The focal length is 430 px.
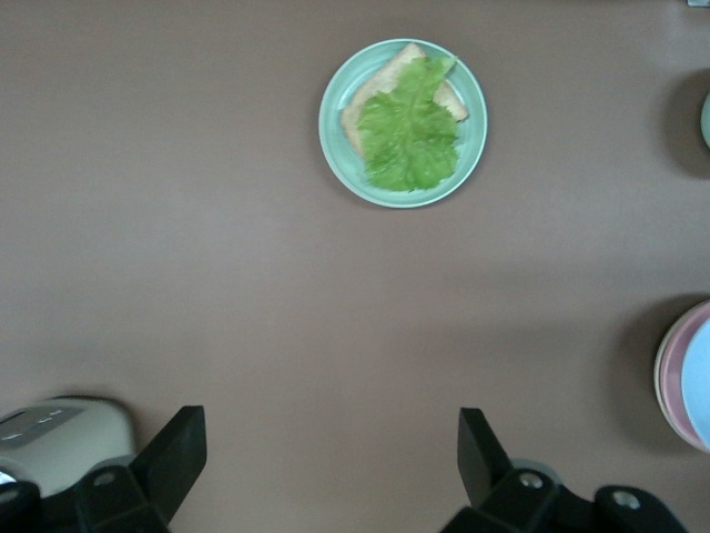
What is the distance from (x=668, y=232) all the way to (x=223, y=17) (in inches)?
24.31

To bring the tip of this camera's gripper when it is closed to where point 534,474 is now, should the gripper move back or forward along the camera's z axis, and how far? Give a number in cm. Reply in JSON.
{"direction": "back", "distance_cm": 5.9}

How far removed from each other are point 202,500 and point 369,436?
239 millimetres

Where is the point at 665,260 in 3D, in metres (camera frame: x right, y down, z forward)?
(0.387, -0.014, 0.538)

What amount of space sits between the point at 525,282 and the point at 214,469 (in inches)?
18.49

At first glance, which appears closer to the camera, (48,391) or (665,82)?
(665,82)

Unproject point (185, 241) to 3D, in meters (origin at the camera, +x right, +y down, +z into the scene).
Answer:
(-0.220, -0.038, 0.546)

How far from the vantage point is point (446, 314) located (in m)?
0.545

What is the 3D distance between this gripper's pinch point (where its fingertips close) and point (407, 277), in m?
0.390

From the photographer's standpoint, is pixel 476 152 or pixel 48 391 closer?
pixel 476 152

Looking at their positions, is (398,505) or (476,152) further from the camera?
(398,505)

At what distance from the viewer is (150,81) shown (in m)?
0.535

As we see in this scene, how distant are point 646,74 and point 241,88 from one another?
50.1 centimetres

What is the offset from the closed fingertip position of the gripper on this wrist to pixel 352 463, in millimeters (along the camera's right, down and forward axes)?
(2, 187, 392)

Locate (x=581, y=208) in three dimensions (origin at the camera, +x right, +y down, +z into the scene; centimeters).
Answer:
(28.0, -7.9, 53.5)

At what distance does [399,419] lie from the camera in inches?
21.75

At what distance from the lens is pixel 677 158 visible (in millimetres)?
530

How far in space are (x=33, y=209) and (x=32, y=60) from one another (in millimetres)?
185

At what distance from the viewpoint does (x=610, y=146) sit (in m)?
0.530

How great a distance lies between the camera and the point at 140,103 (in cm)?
53.6

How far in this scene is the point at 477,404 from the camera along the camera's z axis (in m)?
0.551

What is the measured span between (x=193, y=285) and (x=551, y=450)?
0.509 m

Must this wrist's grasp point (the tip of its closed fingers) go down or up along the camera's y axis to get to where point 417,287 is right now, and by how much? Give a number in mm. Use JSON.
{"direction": "up", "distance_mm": 42}

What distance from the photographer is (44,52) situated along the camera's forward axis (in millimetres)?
534

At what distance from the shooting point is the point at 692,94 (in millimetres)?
525
